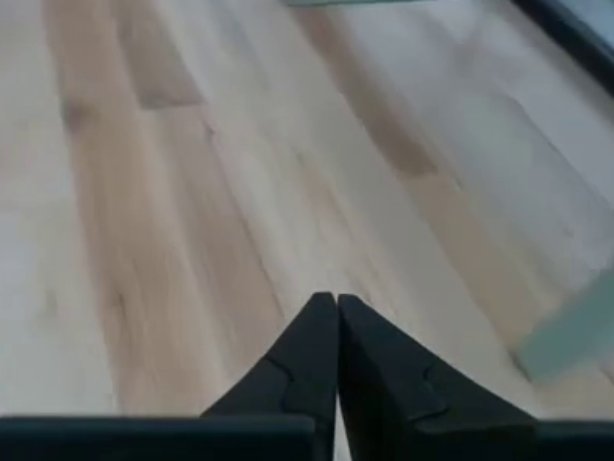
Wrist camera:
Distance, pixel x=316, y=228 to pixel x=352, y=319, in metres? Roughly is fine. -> approx. 0.18 m
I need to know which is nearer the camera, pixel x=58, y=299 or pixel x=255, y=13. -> pixel x=58, y=299
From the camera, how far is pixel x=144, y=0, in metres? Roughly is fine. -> approx. 0.36 m
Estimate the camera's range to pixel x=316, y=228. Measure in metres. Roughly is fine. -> approx. 0.27 m
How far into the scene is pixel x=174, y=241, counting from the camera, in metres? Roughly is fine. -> approx. 0.24 m
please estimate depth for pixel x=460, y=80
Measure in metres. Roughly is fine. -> approx. 0.38 m
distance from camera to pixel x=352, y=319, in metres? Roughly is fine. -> approx. 0.09 m
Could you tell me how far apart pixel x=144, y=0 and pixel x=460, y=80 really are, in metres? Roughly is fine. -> approx. 0.24 m
